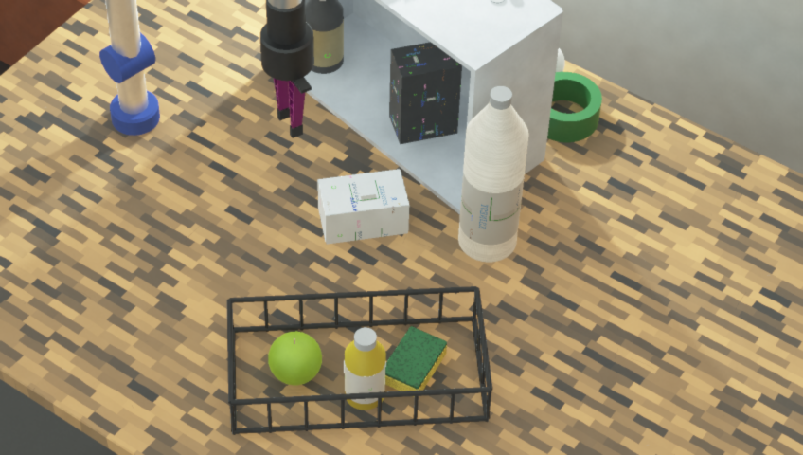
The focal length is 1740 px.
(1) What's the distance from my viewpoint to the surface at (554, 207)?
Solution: around 2.67 m
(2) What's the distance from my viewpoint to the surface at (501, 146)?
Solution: around 2.41 m
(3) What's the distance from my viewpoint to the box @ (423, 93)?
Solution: around 2.66 m
